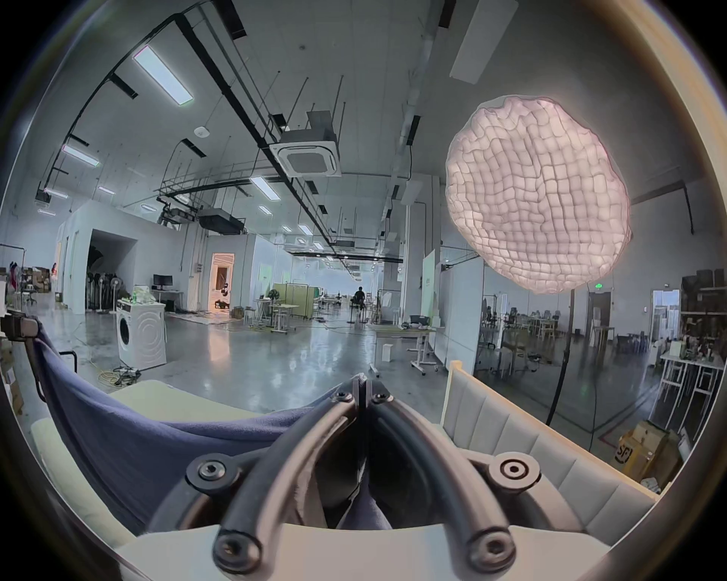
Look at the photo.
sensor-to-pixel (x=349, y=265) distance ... 6.86 m
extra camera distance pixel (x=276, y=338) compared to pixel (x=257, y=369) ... 2.03 m
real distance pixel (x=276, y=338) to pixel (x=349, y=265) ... 3.24 m
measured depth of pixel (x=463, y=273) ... 2.65 m
